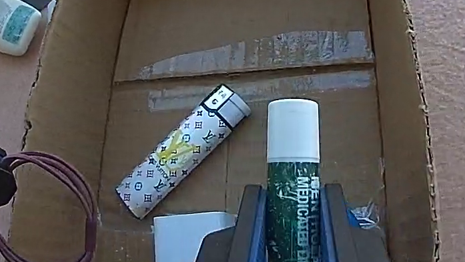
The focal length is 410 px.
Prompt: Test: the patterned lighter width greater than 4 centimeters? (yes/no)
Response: no

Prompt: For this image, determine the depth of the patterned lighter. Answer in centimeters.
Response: 20 centimeters

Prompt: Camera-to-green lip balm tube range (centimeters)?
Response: 12 centimeters

